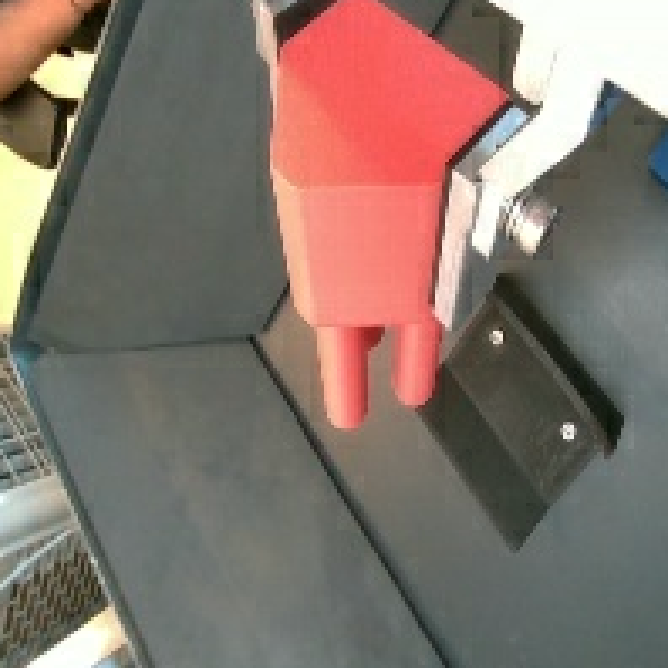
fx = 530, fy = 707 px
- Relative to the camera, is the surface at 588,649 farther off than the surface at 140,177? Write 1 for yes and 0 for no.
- 0
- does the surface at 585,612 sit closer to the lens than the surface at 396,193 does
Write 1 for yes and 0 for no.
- 0
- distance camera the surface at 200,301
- 54.4 centimetres
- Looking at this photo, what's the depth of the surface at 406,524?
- 48.7 centimetres
